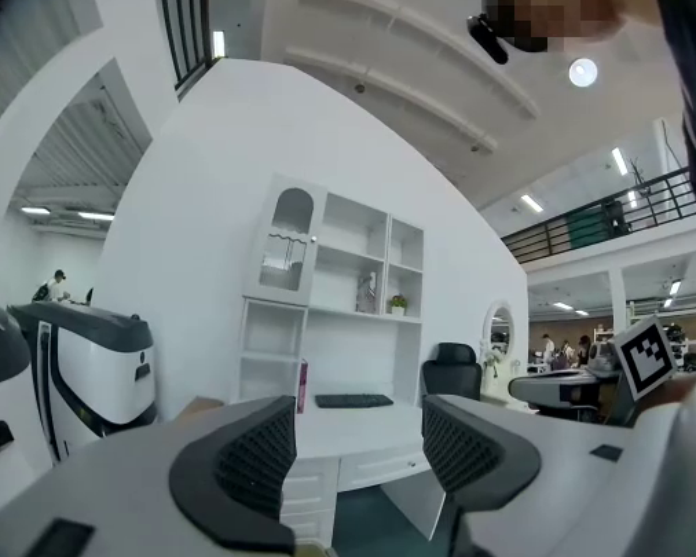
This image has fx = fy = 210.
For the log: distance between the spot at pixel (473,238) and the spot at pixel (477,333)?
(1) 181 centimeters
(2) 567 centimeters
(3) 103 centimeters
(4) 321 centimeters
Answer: (3)
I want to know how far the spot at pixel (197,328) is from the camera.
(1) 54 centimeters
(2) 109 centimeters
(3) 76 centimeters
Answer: (2)
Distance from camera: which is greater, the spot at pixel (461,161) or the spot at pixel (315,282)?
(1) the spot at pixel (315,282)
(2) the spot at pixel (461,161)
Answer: (2)
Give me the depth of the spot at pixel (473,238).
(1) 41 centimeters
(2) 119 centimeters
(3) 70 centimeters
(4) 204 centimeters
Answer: (4)
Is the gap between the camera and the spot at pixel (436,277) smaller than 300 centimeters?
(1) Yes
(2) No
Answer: (1)
